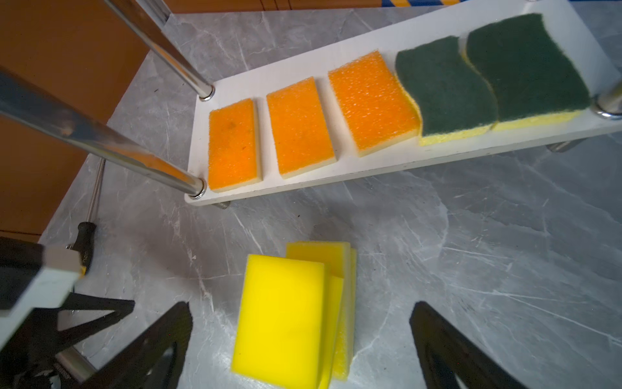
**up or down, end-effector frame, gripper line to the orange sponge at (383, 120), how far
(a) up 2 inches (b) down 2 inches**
a

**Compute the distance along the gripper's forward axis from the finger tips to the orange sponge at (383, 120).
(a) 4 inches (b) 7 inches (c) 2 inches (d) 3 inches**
b

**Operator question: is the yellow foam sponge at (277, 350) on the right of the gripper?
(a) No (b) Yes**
a

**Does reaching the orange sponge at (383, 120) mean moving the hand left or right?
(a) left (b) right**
b

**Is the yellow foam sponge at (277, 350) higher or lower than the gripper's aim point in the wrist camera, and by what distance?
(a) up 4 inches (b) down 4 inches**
b

